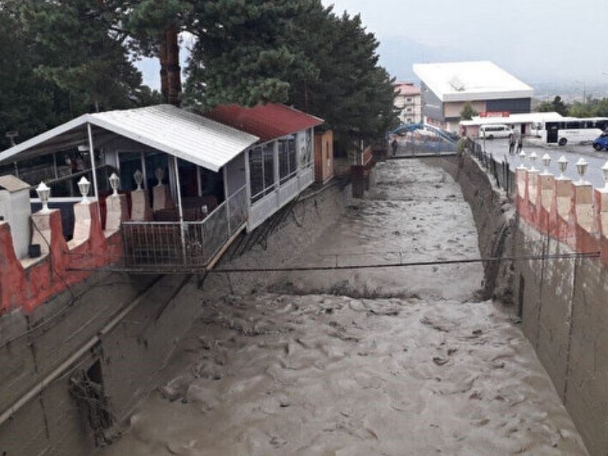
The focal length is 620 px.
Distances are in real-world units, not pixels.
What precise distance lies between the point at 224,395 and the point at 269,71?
943 cm

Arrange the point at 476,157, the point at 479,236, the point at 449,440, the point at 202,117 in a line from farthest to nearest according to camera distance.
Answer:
the point at 476,157
the point at 479,236
the point at 202,117
the point at 449,440

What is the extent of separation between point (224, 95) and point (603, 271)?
10993 millimetres

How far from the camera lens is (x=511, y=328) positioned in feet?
49.6

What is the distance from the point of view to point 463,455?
400 inches

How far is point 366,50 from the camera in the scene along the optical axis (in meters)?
35.3

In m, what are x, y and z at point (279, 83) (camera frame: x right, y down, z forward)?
(-0.67, -3.92, 16.82)

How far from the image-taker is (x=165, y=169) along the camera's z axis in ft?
51.8

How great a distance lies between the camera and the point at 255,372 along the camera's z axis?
13.2 meters

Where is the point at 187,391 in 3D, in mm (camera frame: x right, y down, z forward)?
(-2304, 3250, 12424)

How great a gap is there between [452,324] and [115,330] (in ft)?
27.2

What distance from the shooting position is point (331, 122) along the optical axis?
32.0 metres

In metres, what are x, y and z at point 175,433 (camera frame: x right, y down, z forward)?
(-2.26, 3.63, 11.05)

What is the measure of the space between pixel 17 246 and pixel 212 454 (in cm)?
460

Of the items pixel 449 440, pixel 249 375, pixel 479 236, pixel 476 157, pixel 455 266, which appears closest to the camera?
pixel 449 440

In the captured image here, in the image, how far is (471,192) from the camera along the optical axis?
33.7 m

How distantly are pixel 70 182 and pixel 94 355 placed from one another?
764 cm

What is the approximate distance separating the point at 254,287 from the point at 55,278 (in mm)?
9563

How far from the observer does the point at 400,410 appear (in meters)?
11.6

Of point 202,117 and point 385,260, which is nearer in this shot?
point 202,117

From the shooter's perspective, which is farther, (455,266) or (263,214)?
(455,266)

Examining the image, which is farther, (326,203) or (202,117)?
(326,203)

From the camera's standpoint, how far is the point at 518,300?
15784 millimetres
